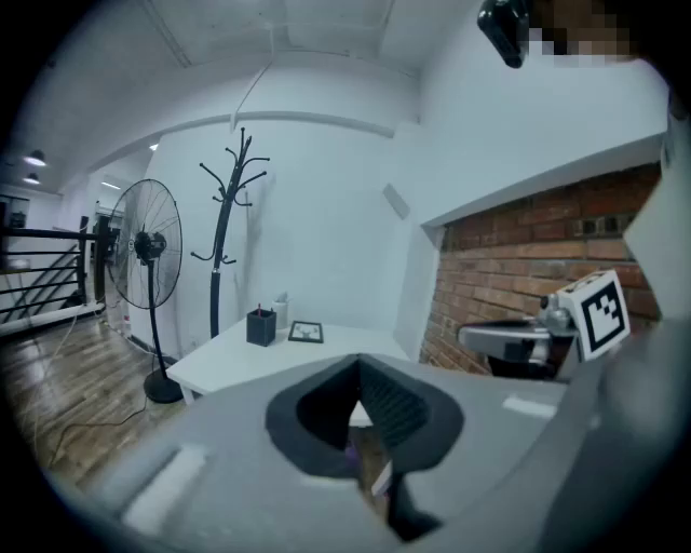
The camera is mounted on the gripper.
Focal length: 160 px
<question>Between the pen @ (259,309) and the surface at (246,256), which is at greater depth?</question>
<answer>surface at (246,256)</answer>
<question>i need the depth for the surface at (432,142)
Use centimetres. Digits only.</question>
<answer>78.9</answer>
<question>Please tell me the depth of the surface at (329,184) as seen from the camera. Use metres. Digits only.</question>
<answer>0.989</answer>
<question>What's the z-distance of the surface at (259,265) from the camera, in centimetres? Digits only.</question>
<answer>94.7</answer>
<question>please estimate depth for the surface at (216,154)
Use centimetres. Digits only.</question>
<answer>87.7</answer>
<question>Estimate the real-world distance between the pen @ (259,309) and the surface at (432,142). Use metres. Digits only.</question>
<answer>1.322</answer>
